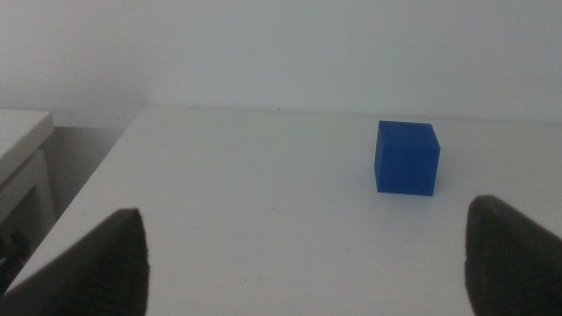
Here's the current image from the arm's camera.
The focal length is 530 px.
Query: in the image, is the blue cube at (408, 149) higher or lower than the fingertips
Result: Higher.
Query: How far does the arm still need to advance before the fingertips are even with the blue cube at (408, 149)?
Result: 332 millimeters.
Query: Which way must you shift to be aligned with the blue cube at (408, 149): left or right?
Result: Right.
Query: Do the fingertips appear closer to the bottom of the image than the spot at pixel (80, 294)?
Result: No.
